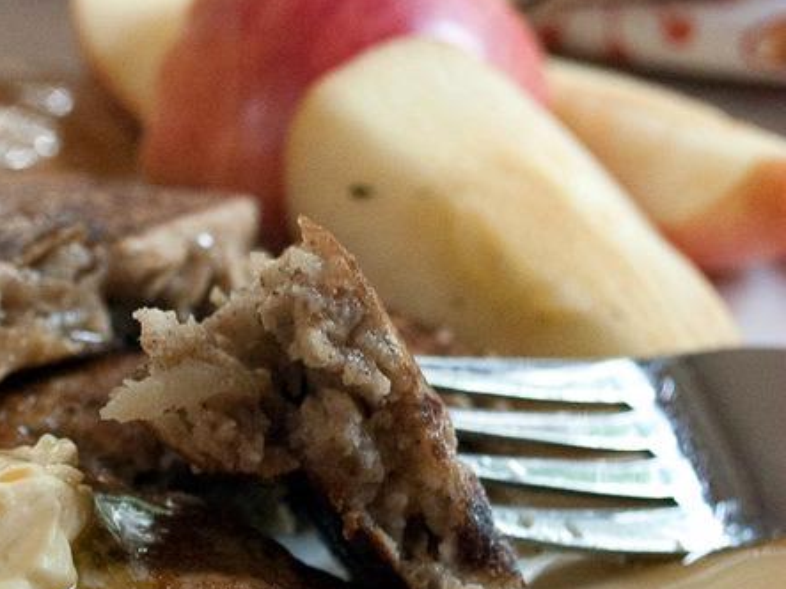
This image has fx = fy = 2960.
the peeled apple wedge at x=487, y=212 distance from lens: 38.3 cm
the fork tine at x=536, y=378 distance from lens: 34.4 cm
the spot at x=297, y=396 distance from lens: 29.8 cm
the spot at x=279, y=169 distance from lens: 41.0 cm
